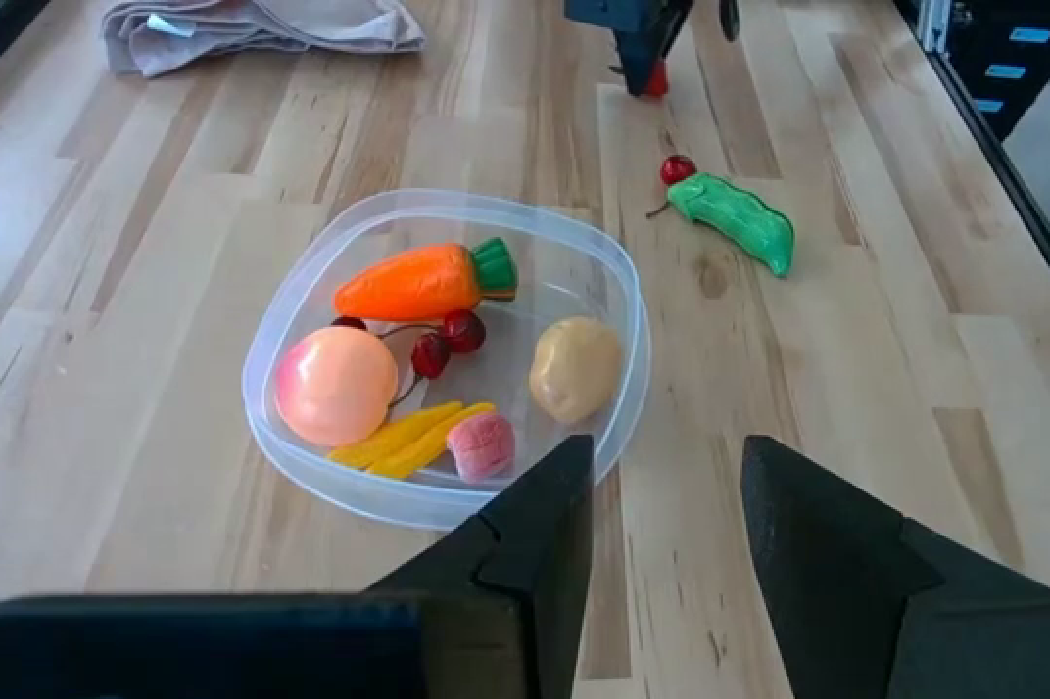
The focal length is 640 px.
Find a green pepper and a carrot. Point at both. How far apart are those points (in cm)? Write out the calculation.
Green pepper: pixel (710, 202), depth ≈ 41.4 cm
Carrot: pixel (431, 282), depth ≈ 31.8 cm
Offset across the image ≈ 16.6 cm
Depth offset = 41.4 − 31.8 = 9.6 cm
Distance = √(offset across the image² + depth offset²) = √(16.6² + 9.6²) = 19.2 cm
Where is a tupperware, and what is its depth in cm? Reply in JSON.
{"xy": [580, 277], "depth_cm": 38.5}
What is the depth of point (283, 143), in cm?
42.1
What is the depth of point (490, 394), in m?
0.328
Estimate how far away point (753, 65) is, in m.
0.556
